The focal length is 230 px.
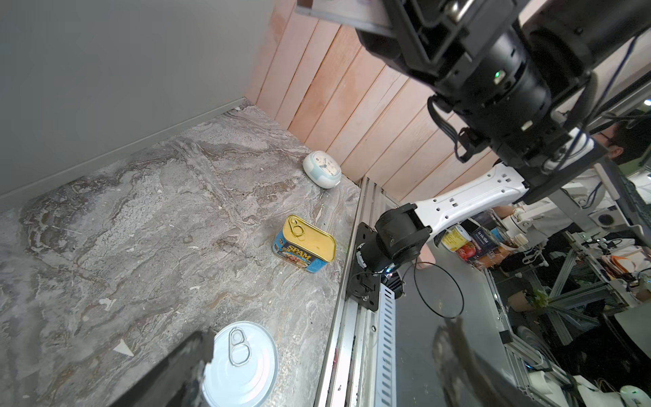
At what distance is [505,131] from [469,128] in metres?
0.028

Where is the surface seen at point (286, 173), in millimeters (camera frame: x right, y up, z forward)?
(-75, 77, 528)

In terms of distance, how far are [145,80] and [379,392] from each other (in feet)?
1.729

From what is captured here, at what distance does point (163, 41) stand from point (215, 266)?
0.907 ft

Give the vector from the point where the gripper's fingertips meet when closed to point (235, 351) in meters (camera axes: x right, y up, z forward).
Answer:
(-0.082, -0.081, 0.133)

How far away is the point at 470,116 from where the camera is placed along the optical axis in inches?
7.45

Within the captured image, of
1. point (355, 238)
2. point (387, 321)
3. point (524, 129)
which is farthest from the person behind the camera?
point (355, 238)

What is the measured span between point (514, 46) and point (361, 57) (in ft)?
1.616

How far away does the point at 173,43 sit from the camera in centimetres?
29.8

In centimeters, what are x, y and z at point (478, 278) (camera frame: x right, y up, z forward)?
(53.0, -21.4, 75.8)

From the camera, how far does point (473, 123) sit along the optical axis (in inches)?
7.74

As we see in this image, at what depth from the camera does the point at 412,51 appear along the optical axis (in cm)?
12.2

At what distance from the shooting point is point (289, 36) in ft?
1.941

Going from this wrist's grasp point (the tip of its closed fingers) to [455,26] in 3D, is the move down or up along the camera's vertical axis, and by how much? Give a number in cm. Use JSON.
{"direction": "up", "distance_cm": 13.7}

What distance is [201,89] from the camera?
16.08 inches

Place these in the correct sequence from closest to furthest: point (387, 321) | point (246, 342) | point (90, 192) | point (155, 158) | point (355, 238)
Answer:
point (246, 342) → point (90, 192) → point (155, 158) → point (387, 321) → point (355, 238)

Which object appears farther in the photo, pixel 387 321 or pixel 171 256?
pixel 387 321

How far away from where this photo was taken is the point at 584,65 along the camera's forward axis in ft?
0.520

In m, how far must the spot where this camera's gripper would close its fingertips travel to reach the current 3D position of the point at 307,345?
0.271

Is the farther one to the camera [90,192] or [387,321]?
[387,321]

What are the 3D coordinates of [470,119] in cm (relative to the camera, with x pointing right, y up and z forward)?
(12.8, 7.1, 19.3)

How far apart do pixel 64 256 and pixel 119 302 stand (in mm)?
74

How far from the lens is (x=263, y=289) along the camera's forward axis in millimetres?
343

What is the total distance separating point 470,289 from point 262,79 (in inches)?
33.40

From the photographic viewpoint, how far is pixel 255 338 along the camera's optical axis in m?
0.242

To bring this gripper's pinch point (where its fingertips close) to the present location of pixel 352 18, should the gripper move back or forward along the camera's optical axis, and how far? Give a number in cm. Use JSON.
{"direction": "forward", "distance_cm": 2.6}

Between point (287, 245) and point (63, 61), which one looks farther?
point (287, 245)
